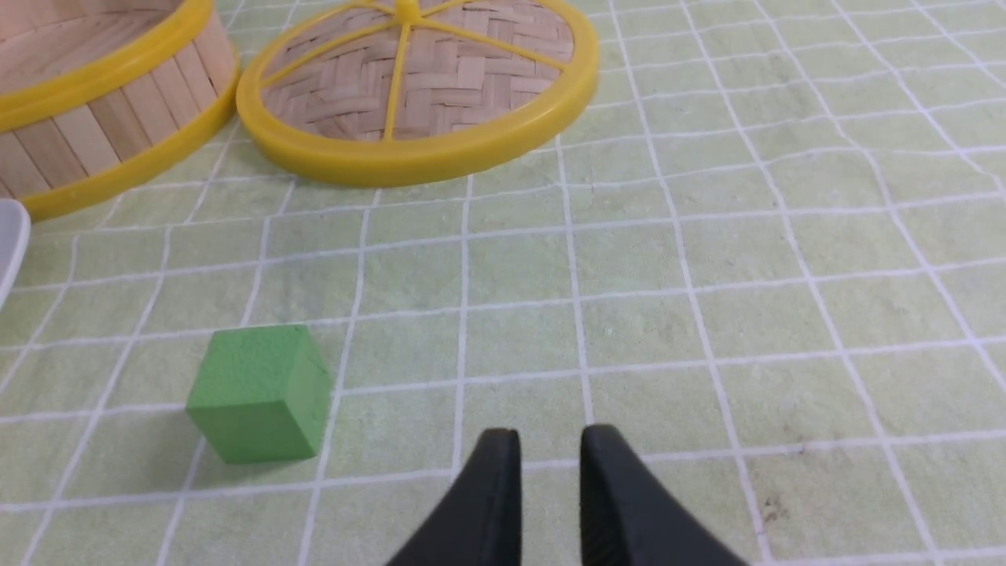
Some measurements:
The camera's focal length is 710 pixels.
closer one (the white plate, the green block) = green block
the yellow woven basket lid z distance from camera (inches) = 15.5
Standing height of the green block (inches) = 1.4
